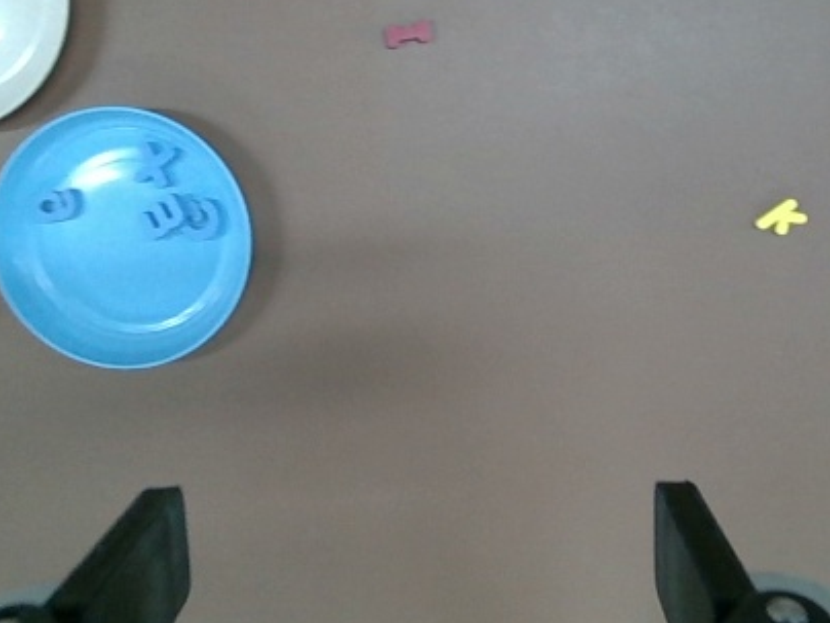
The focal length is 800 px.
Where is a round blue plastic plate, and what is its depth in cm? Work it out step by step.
Position in the image: (116, 218)
Endpoints: (120, 107), (120, 367)
Apparent span = 367 − 107 = 260 px
Real span ≈ 19.5 cm
Depth = focal length × real span / apparent span = 800 × 19.5 / 260 = 60.0 cm
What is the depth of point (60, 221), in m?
0.60
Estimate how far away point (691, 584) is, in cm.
12.2
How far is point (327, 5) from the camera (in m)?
0.59
